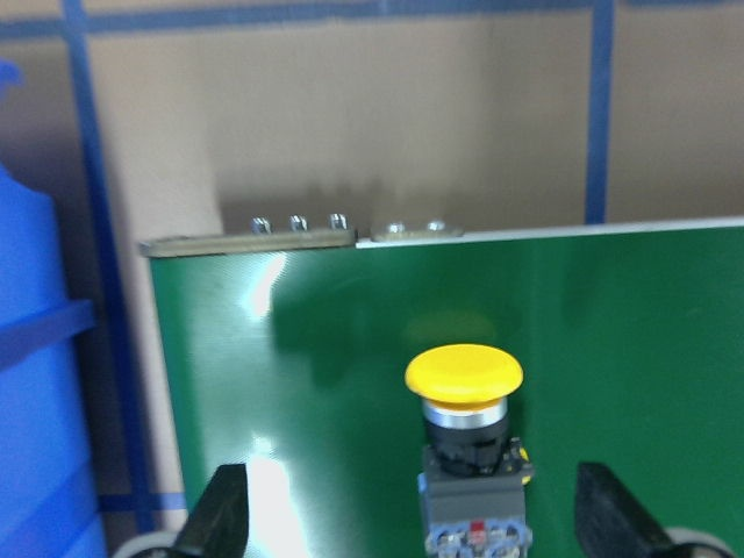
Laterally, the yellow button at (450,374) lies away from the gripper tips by 0.6 in right.
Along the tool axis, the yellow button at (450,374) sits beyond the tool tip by 1.3 in.
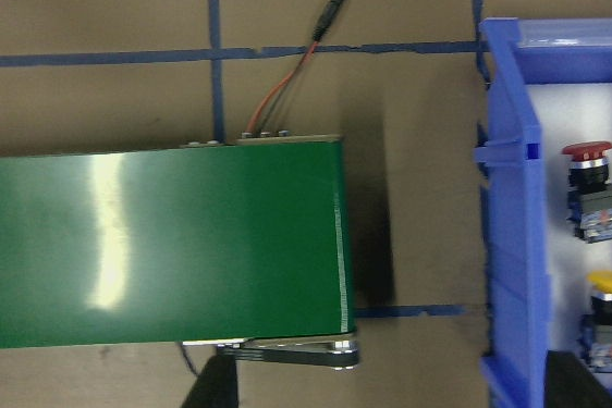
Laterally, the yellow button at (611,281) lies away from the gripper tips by 7.7 in right.
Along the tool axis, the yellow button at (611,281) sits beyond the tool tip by 9.4 in.
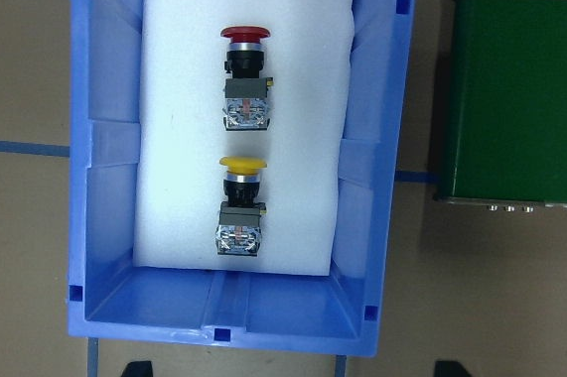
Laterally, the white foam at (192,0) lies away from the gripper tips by 2.8 in left.
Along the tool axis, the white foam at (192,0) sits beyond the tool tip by 9.2 in.
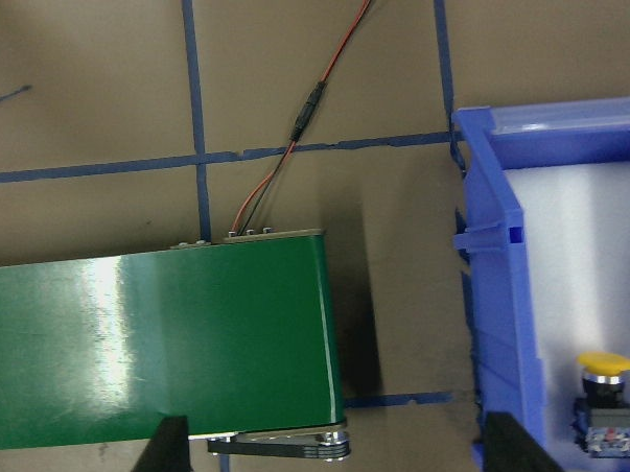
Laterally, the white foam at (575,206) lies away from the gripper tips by 8.7 in right.
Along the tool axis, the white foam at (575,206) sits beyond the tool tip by 10.1 in.
